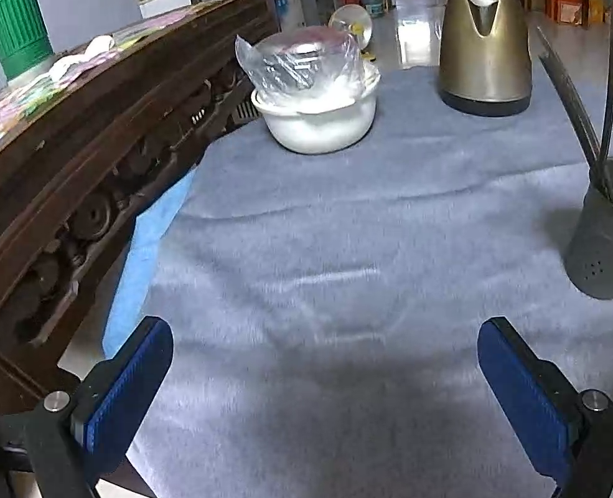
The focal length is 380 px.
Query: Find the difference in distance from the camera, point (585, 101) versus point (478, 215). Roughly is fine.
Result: Along the optical axis, point (585, 101) lies beyond point (478, 215) by 12 cm.
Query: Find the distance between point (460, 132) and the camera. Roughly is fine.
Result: Point (460, 132) appears at a camera distance of 49 cm.
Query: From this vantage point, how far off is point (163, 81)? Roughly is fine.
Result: The distance from the camera to point (163, 81) is 51 cm.
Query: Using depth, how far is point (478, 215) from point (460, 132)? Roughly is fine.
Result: A string stretched from point (478, 215) to point (460, 132) would measure 18 cm.
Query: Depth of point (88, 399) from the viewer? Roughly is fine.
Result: In camera coordinates, point (88, 399) has a depth of 7 cm.
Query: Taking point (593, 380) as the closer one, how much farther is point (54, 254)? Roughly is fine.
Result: Seen from the camera, point (54, 254) lies further off than point (593, 380) by about 15 cm.
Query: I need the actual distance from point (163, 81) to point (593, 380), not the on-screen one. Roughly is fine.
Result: Between point (163, 81) and point (593, 380), the distance is 63 cm.
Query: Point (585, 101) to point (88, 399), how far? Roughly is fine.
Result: Measured point to point, point (585, 101) and point (88, 399) are 74 cm apart.
